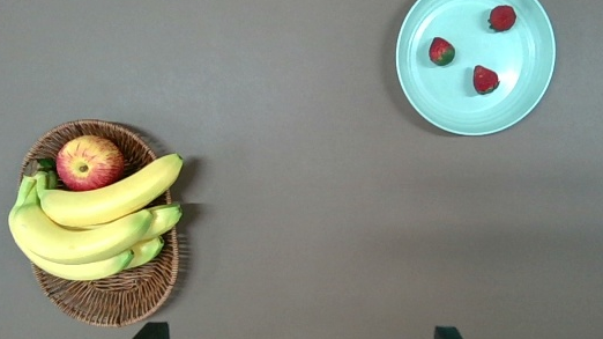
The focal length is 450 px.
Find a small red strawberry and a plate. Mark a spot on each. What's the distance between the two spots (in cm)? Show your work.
Small red strawberry: at (503, 17), depth ≈ 54.9 cm
Plate: at (451, 12), depth ≈ 57.0 cm
Offset across the image ≈ 6.0 cm
Depth offset = 57.0 − 54.9 = 2.1 cm
Total distance = √(offset across the image² + depth offset²) = √(6.0² + 2.1²) = 6.4 cm
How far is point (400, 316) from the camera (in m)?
0.622
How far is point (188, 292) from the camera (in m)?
0.627
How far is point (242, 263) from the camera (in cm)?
62.0
